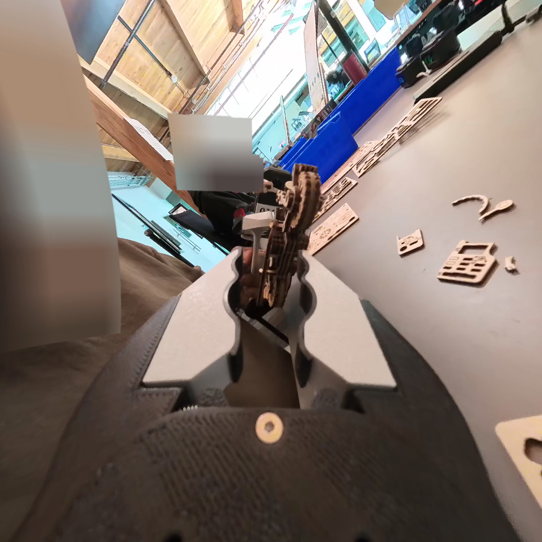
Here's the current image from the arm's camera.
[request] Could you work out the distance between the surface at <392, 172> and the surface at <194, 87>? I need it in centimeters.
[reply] about 633.3 centimeters
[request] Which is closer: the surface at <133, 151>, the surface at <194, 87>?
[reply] the surface at <133, 151>
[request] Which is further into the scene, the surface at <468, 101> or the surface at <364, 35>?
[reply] the surface at <364, 35>
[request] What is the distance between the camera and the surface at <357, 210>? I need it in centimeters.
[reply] about 36.2 centimeters
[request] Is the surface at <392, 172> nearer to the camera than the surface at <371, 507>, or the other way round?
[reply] the surface at <371, 507>
